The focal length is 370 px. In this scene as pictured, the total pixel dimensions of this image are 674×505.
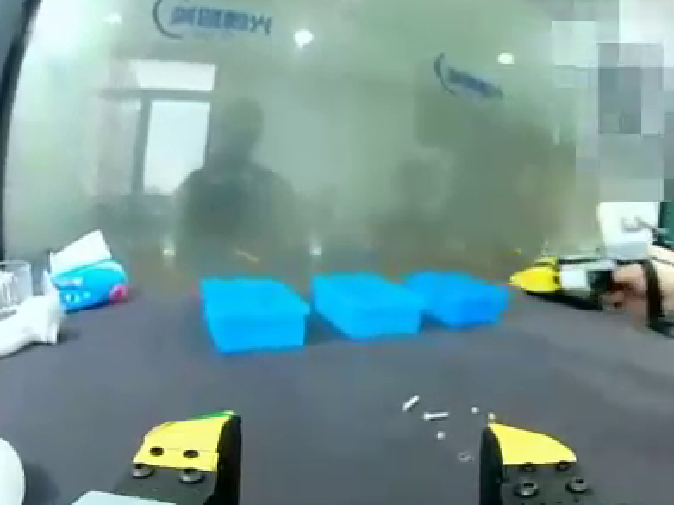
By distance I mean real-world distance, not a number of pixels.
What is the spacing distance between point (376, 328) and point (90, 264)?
0.46m

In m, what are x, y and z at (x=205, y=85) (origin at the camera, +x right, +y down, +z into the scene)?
(-0.246, -0.309, 0.597)

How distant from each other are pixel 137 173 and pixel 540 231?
1.08m

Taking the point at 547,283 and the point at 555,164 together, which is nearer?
the point at 547,283

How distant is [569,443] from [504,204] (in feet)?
2.62

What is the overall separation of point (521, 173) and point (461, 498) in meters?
0.95

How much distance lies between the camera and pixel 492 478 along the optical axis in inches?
2.76

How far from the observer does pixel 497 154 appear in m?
0.89

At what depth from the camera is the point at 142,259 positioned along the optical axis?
23.87 inches

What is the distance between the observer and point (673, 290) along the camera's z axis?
0.924 ft

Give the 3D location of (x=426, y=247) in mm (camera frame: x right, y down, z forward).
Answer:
(211, -13, 846)

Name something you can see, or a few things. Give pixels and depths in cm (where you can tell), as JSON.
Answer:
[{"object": "clear cup", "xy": [0, 288]}, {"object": "frosted glass wall", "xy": [321, 93]}, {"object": "white bottle", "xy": [18, 328]}, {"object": "dark table", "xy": [321, 473], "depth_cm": 21.8}]

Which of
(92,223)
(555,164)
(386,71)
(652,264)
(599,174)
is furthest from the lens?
(599,174)

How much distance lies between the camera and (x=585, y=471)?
194 mm

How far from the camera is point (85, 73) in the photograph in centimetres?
49.7

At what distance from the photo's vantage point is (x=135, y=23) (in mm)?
513

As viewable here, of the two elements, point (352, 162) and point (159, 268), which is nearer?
point (159, 268)

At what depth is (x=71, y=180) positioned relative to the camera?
526mm
